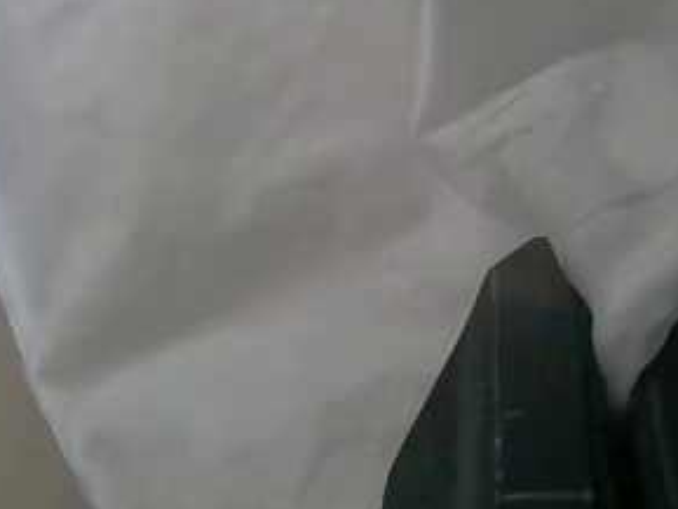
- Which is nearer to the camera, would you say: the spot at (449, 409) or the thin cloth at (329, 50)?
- That's the spot at (449, 409).
